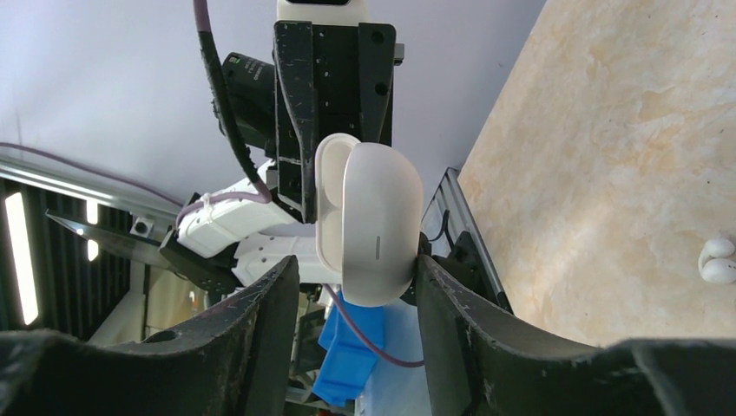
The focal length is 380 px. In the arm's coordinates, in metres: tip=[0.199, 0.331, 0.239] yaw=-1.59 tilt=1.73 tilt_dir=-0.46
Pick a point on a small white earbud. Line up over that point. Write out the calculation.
Small white earbud: at (716, 268)
Spot straight below the gripper: (358, 262)
Offset right in the image ~ 0.038 m
Offset up in the image ~ 0.059 m
Image right, in the arm's axes = (cos(yaw), sin(yaw)) = (cos(-1.59), sin(-1.59)) = (-0.019, -1.000)
Image up, in the arm's axes = (-sin(yaw), cos(yaw)) = (1.000, -0.019)
Move = offset right * image right + offset up * image up = 0.038 * (-0.019, -1.000) + 0.059 * (1.000, -0.019) = (0.058, -0.039) m
Goal = tip + move = (0.199, 0.331) + (0.058, -0.039) = (0.257, 0.292) m
Length of the move = sqrt(0.058**2 + (-0.039)**2) = 0.070 m
Lined up already (within 0.02 m)? 0.070 >= 0.02, so no
